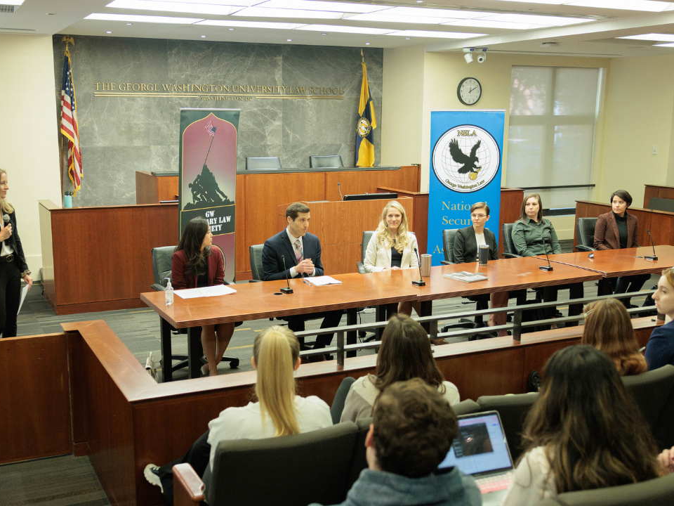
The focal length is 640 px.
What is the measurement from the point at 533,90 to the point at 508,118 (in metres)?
0.75

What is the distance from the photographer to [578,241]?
898cm

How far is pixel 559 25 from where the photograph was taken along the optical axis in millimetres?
7862

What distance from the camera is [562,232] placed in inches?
456

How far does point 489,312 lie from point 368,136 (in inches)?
293

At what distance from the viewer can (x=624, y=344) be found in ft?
9.00

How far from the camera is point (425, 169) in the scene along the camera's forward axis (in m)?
10.2

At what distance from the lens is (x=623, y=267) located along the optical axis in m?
5.41

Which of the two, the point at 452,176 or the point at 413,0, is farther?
the point at 452,176

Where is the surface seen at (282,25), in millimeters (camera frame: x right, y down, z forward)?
(-682, -2845, 8066)

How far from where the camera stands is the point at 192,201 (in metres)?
6.06

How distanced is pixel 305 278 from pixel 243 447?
281cm

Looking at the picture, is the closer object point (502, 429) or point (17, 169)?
point (502, 429)

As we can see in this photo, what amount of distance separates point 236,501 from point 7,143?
22.6 feet

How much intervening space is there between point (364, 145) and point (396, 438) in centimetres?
955

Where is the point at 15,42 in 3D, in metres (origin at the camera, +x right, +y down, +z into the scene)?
(-3.79, -2.48, 7.52)

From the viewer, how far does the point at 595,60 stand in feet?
37.5

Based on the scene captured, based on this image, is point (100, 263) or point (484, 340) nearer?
point (484, 340)

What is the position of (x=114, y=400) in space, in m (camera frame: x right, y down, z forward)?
(-1.07, 0.71, 3.06)

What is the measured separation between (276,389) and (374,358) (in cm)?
139

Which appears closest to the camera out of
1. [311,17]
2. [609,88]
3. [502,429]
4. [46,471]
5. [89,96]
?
[502,429]

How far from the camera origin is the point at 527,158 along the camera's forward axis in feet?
37.3

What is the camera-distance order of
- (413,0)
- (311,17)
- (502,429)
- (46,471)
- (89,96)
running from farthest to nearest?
(89,96), (311,17), (413,0), (46,471), (502,429)
